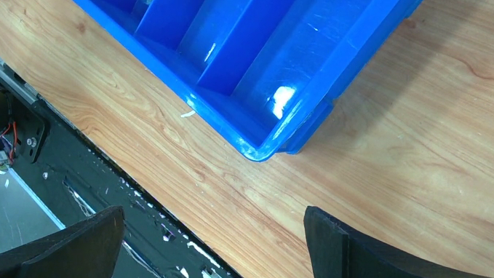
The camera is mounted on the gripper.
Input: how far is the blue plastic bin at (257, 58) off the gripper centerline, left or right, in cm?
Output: 3.5 cm to the right
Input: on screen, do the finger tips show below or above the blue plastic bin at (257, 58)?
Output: below
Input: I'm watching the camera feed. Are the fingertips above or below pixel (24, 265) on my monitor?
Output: above
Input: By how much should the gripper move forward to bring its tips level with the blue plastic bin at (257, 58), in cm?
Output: 18.5 cm
